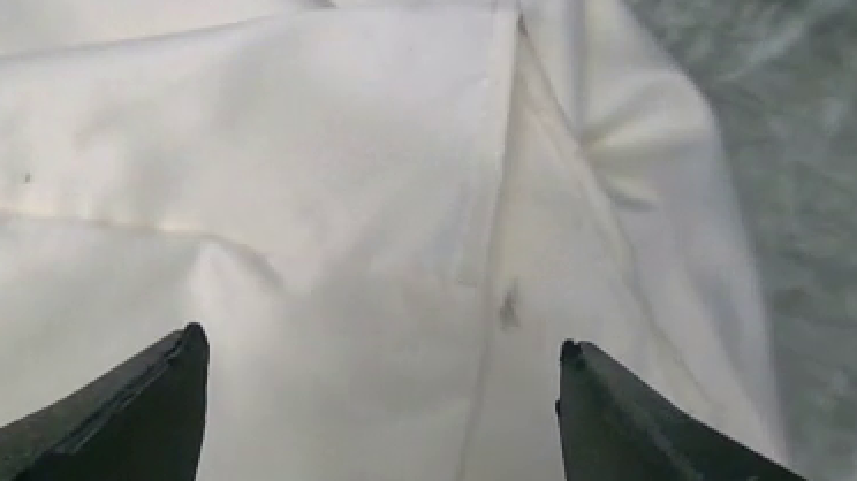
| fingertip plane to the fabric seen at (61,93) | 8 centimeters |
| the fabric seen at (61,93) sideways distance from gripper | 8 centimeters left |
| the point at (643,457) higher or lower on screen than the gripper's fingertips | lower |
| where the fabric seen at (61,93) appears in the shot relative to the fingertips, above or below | above |
